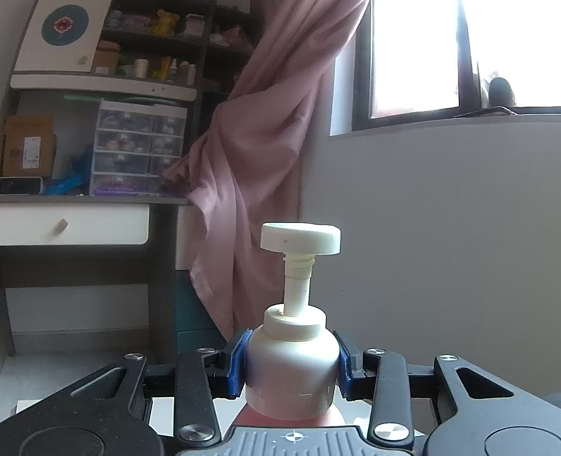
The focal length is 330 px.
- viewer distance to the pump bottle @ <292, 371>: 94 millimeters
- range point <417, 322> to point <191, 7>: 1885 millimeters
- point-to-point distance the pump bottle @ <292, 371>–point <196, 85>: 1809 millimeters
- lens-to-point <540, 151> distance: 540 millimeters
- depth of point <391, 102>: 1124 millimeters
